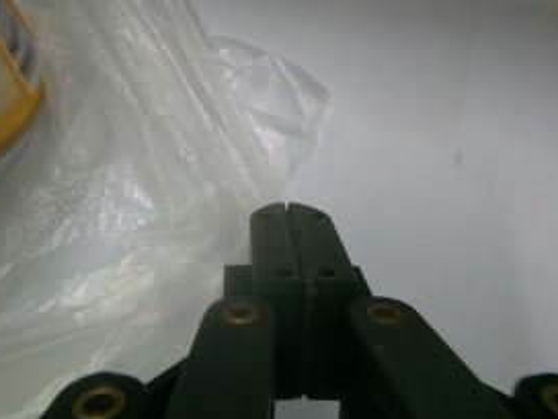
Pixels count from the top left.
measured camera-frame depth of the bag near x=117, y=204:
11.9 centimeters.
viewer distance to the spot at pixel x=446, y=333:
11.2 centimeters.
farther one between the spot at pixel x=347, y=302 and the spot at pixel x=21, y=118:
The spot at pixel x=21, y=118.
